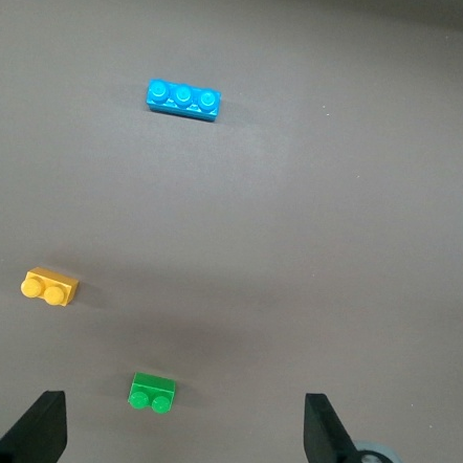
Q: Would a robot that believes the yellow block at 45,284 is further left than the blue three-stud brick at 169,97 in this view be mistaken?
A: no
Q: To carry something from the blue three-stud brick at 169,97 over to the yellow block at 45,284, which direction in the camera image does the arm travel, right or left?
A: left
